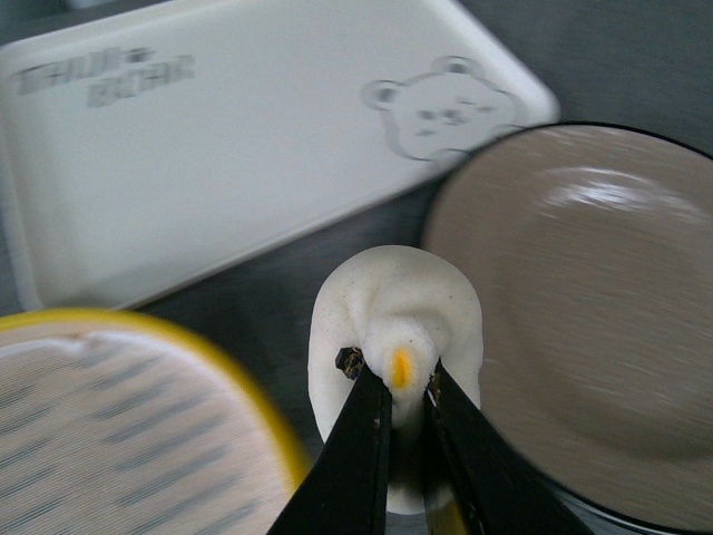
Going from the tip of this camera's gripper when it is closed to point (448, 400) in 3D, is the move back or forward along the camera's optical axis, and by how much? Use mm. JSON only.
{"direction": "back", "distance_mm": 23}

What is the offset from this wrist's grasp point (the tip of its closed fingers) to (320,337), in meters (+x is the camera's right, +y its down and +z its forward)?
(-0.017, -0.006, 0.004)

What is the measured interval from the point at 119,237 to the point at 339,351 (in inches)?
8.92

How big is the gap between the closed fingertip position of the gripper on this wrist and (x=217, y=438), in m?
0.129

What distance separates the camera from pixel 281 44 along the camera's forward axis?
382 millimetres

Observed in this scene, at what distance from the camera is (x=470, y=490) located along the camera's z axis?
0.202 feet

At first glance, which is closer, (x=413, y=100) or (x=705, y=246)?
(x=705, y=246)

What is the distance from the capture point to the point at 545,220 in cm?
25.5

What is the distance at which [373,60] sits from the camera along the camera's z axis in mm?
357

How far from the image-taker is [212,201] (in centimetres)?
28.8

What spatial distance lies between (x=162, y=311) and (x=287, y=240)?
0.263 feet

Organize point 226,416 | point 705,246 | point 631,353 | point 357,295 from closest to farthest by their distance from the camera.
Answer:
point 357,295, point 226,416, point 631,353, point 705,246

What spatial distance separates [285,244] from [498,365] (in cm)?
13.5

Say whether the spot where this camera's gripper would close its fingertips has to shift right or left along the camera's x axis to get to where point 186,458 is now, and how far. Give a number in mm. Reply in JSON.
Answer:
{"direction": "left", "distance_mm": 85}

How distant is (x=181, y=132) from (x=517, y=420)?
0.300m

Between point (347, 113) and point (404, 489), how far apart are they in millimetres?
291

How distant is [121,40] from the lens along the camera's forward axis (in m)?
0.396

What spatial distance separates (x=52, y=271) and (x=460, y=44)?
0.342 m

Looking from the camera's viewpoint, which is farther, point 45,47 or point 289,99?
point 45,47

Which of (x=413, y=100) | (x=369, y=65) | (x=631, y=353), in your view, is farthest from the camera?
(x=369, y=65)

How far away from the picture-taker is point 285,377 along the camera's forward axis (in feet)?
0.725

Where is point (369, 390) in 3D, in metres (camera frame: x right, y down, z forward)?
(0.003, 0.021, 0.081)

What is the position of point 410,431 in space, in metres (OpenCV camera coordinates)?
(0.010, 0.028, 0.080)

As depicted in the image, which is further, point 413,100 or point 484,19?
point 484,19

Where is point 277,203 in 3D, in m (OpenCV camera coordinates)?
(-0.049, -0.045, 0.283)

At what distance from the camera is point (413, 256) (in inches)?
4.07

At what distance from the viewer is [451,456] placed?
6.8cm
